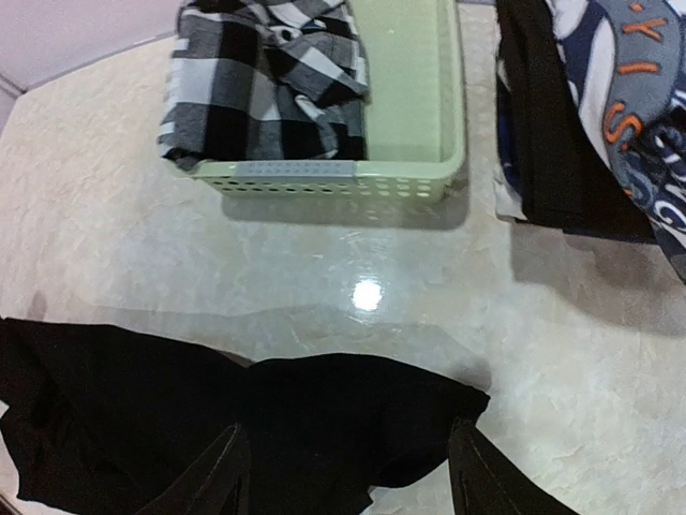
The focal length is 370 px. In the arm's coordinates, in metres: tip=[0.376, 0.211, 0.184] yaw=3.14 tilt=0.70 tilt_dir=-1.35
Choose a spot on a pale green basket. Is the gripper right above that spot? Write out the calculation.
Pale green basket: at (411, 37)
Going straight down, the gripper lands at: (386, 391)
Gap right in the picture: about 0.042 m
Gap up in the picture: about 0.322 m
Picture right, in the arm's axes = (cos(yaw), sin(yaw)) = (cos(3.14), sin(3.14)) = (-1.000, 0.002)
Picture up, in the arm's axes = (-sin(yaw), cos(yaw)) = (-0.002, -1.000)
Move = gap right * picture right + gap up * picture up = 0.042 * (-1.000, 0.002) + 0.322 * (-0.002, -1.000) = (-0.043, -0.322) m
Goal = tip + move = (0.376, 0.211) + (-0.043, -0.322) = (0.333, -0.111) m
Distance to move = sqrt((-0.043)^2 + (-0.322)^2) = 0.325 m
Lined up (within 0.02 m)? 0.325 >= 0.02, so no
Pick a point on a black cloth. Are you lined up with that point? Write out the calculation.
Black cloth: at (570, 192)
Going straight down, the gripper lands at: (386, 391)
Gap right in the picture: about 0.100 m
Gap up in the picture: about 0.092 m
Picture right, in the arm's axes = (cos(yaw), sin(yaw)) = (cos(3.14), sin(3.14)) = (-1.000, 0.002)
Picture up, in the arm's axes = (-sin(yaw), cos(yaw)) = (-0.002, -1.000)
Move = gap right * picture right + gap up * picture up = 0.100 * (-1.000, 0.002) + 0.092 * (-0.002, -1.000) = (-0.100, -0.092) m
Goal = tip + move = (0.376, 0.211) + (-0.100, -0.092) = (0.276, 0.119) m
Distance to move = sqrt((-0.100)^2 + (-0.092)^2) = 0.136 m
Lined up (within 0.02 m)? 0.136 >= 0.02, so no
